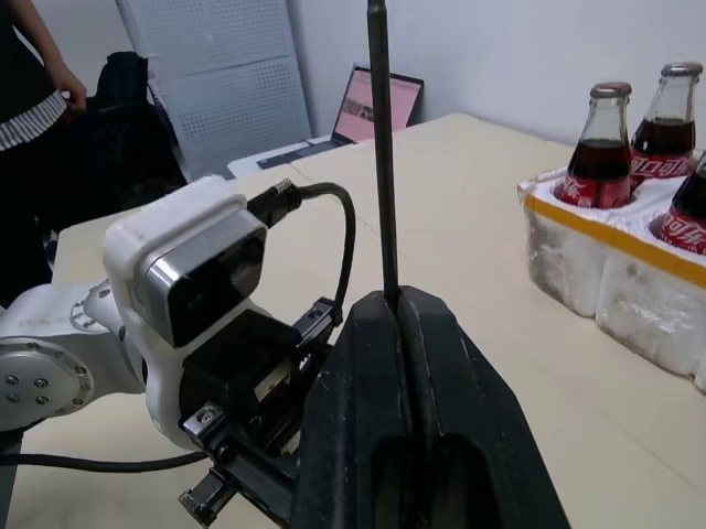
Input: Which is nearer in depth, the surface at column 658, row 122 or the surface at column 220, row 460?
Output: The surface at column 220, row 460
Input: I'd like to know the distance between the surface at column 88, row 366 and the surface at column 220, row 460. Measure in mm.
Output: Approx. 114 millimetres
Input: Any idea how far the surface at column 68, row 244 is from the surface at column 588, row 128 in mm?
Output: Approx. 681 millimetres
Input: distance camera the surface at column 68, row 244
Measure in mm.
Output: Approx. 641 millimetres
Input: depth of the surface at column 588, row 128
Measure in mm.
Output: Approx. 339 millimetres
